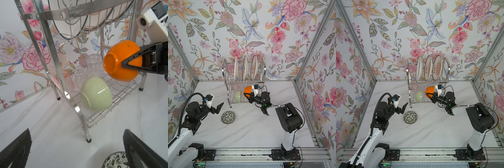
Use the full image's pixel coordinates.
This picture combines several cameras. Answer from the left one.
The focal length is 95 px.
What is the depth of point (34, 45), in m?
0.31
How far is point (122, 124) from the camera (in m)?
0.33
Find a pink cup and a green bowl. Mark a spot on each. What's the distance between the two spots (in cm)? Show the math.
Pink cup: at (69, 83), depth ≈ 40.4 cm
Green bowl: at (96, 94), depth ≈ 27.0 cm
Gap in the image plane ≈ 9.2 cm
Depth gap = 40.4 - 27.0 = 13.4 cm
Total distance = sqrt(gap in the image plane^2 + depth gap^2) = sqrt(9.2^2 + 13.4^2) = 16.3 cm
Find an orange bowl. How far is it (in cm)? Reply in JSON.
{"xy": [118, 58], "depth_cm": 25.1}
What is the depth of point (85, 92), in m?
0.28
